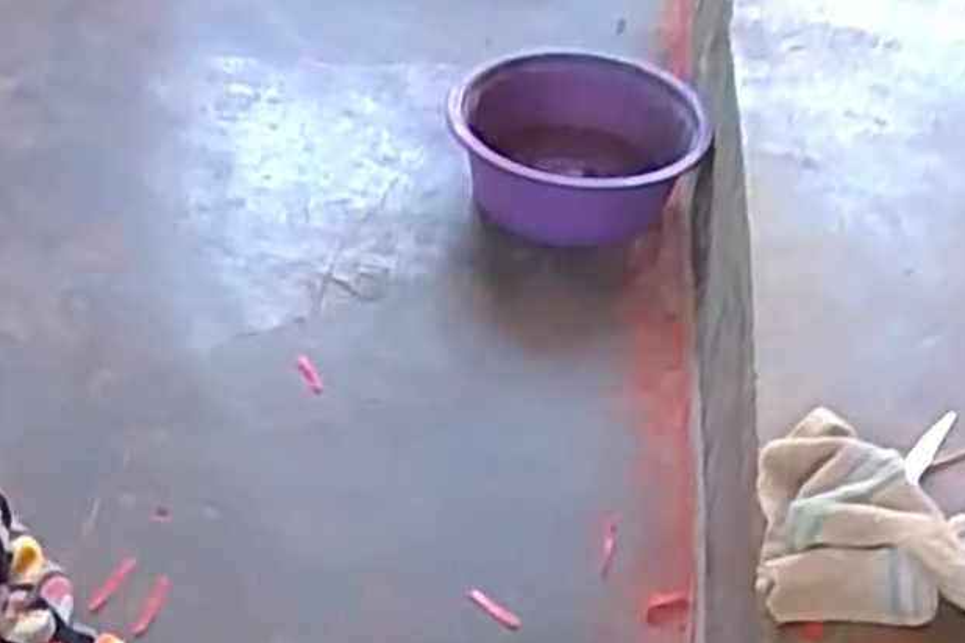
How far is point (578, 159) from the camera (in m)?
1.268
